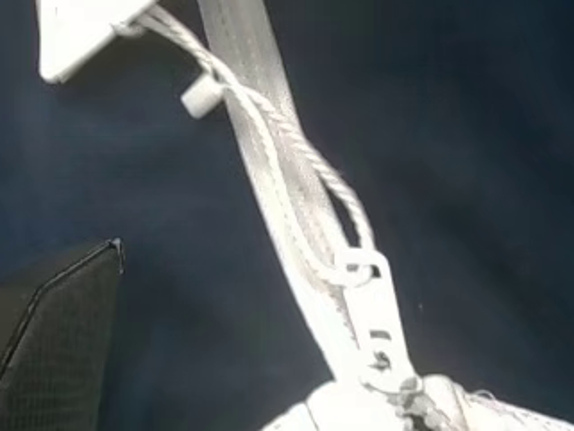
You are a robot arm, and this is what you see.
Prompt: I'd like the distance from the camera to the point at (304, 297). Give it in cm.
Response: about 12.8cm

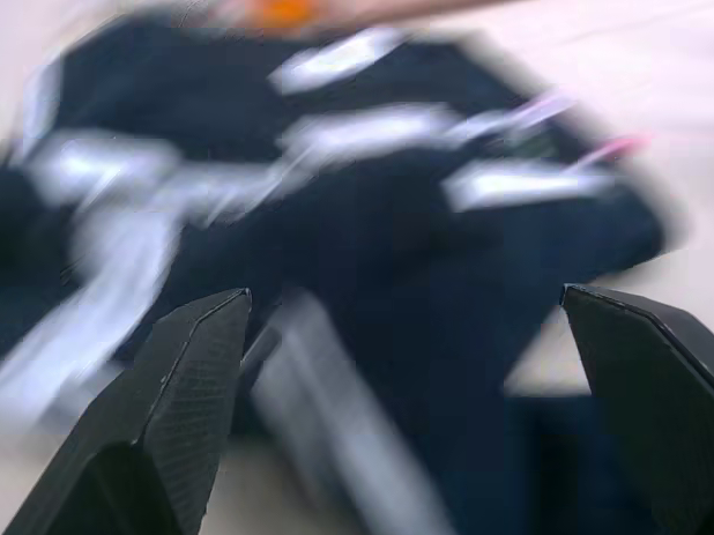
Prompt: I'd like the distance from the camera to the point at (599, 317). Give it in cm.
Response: about 9.1cm

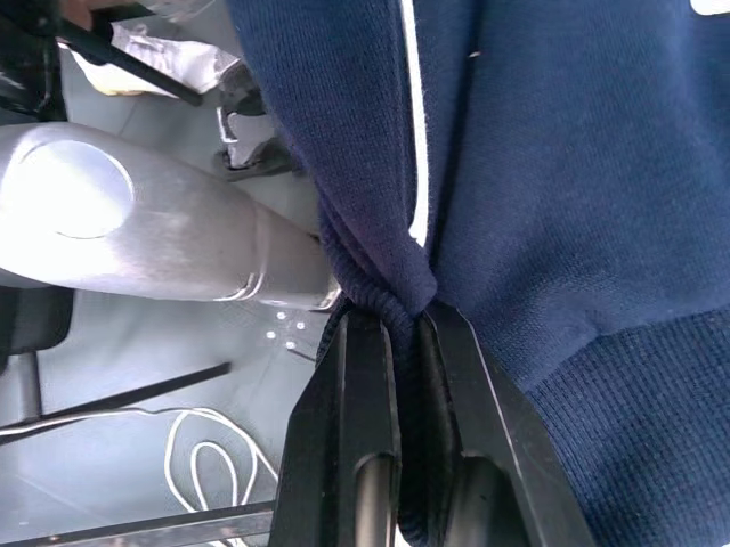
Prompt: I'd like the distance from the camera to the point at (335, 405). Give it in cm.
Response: about 6.6cm

